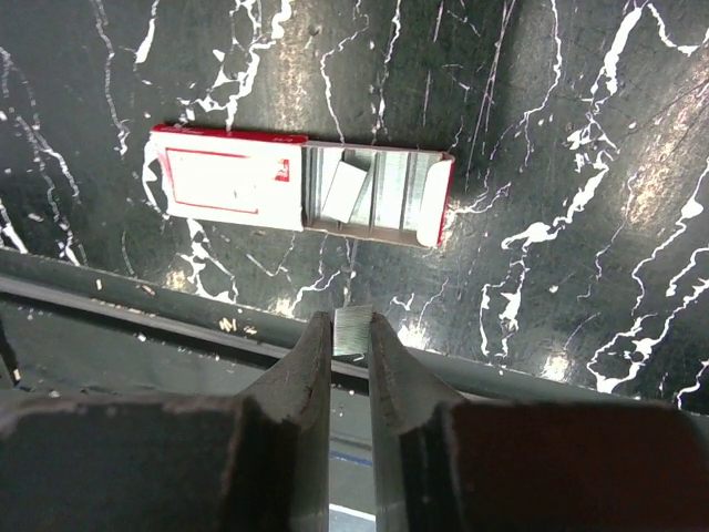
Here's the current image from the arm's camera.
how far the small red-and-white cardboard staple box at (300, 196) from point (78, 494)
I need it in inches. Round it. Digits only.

6

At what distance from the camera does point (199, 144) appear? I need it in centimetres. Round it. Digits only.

18

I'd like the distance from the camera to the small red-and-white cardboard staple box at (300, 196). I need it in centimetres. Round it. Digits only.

19

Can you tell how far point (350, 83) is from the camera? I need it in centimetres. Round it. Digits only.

17

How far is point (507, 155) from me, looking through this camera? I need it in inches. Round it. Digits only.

7

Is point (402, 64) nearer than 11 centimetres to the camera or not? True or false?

False

